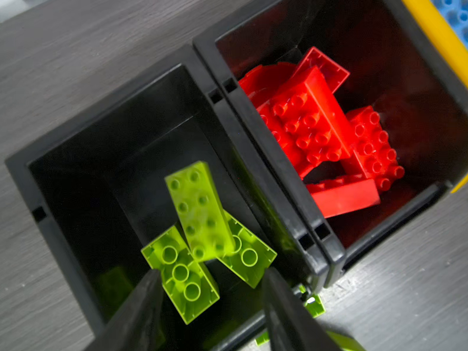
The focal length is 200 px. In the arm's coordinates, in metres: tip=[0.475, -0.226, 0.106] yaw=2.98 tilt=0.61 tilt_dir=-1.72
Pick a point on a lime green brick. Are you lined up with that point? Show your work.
Lime green brick: pixel (253, 256)
Spot straight below the gripper: (208, 260)
Offset right in the image ≈ 0.036 m
Offset up in the image ≈ -0.005 m (measured in the arm's xy plane; from this camera angle, the point appears above the landing spot)
Image right, in the arm's axes = (cos(yaw), sin(yaw)) = (cos(2.98), sin(2.98)) = (-0.987, 0.161)
Image up, in the arm's axes = (-sin(yaw), cos(yaw)) = (-0.161, -0.987)
Move = offset right × image right + offset up × image up = 0.036 × (-0.987, 0.161) + (-0.005) × (-0.161, -0.987) = (-0.035, 0.011) m
New position = tip + move = (0.475, -0.226) + (-0.035, 0.011) = (0.440, -0.215) m
Length of the move = √((-0.035)² + 0.011²) = 0.037 m
Lined up (within 0.02 m)? 0.037 ≥ 0.02, so no
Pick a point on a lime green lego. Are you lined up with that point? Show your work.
Lime green lego: pixel (188, 282)
Spot straight below the gripper: (208, 260)
Offset right in the image ≈ -0.016 m
Offset up in the image ≈ -0.023 m
Image right, in the arm's axes = (cos(yaw), sin(yaw)) = (cos(2.98), sin(2.98)) = (-0.987, 0.161)
Image up, in the arm's axes = (-sin(yaw), cos(yaw)) = (-0.161, -0.987)
Move = offset right × image right + offset up × image up = -0.016 × (-0.987, 0.161) + (-0.023) × (-0.161, -0.987) = (0.019, 0.020) m
New position = tip + move = (0.475, -0.226) + (0.019, 0.020) = (0.494, -0.206) m
Length of the move = √(0.019² + 0.020²) = 0.028 m
Lined up (within 0.02 m)? 0.028 ≥ 0.02, so no
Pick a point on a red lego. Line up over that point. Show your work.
Red lego: pixel (343, 195)
Spot straight below the gripper: (208, 260)
Offset right in the image ≈ 0.104 m
Offset up in the image ≈ 0.039 m
Image right, in the arm's axes = (cos(yaw), sin(yaw)) = (cos(2.98), sin(2.98)) = (-0.987, 0.161)
Image up, in the arm's axes = (-sin(yaw), cos(yaw)) = (-0.161, -0.987)
Move = offset right × image right + offset up × image up = 0.104 × (-0.987, 0.161) + 0.039 × (-0.161, -0.987) = (-0.109, -0.022) m
New position = tip + move = (0.475, -0.226) + (-0.109, -0.022) = (0.366, -0.248) m
Length of the move = √((-0.109)² + (-0.022)²) = 0.111 m
Lined up already (within 0.02 m)? 0.111 ≥ 0.02, so no
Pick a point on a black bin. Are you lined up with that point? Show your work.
Black bin: pixel (369, 34)
Spot straight below the gripper: (208, 260)
Offset right in the image ≈ 0.109 m
Offset up in the image ≈ 0.138 m
Image right, in the arm's axes = (cos(yaw), sin(yaw)) = (cos(2.98), sin(2.98)) = (-0.987, 0.161)
Image up, in the arm's axes = (-sin(yaw), cos(yaw)) = (-0.161, -0.987)
Move = offset right × image right + offset up × image up = 0.109 × (-0.987, 0.161) + 0.138 × (-0.161, -0.987) = (-0.130, -0.119) m
New position = tip + move = (0.475, -0.226) + (-0.130, -0.119) = (0.345, -0.345) m
Length of the move = √((-0.130)² + (-0.119)²) = 0.176 m
Lined up (within 0.02 m)? 0.176 ≥ 0.02, so no
